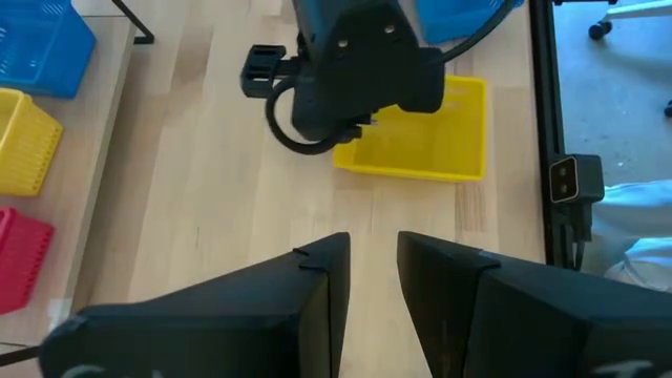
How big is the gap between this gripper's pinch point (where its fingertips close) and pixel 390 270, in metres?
0.29

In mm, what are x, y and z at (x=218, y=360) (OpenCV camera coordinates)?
(-13, 19, 37)

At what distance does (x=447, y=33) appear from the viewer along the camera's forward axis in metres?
0.43

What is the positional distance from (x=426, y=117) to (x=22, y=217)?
45.6 centimetres

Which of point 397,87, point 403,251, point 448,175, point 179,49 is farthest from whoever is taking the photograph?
point 179,49

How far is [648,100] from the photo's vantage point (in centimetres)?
127.5

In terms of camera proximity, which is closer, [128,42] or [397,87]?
[397,87]

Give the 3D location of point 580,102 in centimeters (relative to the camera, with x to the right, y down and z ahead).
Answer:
(93.3, -34.5, 129.9)

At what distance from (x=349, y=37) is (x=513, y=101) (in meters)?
0.33

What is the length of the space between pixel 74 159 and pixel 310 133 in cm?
32.8

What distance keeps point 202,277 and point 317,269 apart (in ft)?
1.25

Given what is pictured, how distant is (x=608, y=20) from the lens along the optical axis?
1359 mm

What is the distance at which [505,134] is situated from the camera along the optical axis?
1.370 ft

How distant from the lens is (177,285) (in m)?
0.40

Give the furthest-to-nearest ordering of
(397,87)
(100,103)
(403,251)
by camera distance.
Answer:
(100,103)
(397,87)
(403,251)

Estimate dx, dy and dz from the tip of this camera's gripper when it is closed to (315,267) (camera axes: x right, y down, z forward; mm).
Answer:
(-15, -4, -42)

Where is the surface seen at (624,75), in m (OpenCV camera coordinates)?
(1.115, -0.456, 1.312)

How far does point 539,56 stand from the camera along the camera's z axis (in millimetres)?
436

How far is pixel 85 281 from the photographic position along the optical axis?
41.1cm

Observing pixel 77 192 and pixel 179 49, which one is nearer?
pixel 77 192

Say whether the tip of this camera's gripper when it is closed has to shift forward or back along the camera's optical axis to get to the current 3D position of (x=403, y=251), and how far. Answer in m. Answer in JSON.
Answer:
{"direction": "back", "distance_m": 0.020}

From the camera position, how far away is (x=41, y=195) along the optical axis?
1.296 ft

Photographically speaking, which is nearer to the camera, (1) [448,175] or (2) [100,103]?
(1) [448,175]

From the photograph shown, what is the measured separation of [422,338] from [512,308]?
3.1cm

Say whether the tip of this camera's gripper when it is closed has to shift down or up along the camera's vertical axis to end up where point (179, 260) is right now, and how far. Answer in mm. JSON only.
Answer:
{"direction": "down", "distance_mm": 65}

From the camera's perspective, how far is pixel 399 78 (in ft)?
0.68

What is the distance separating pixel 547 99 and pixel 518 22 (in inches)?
4.68
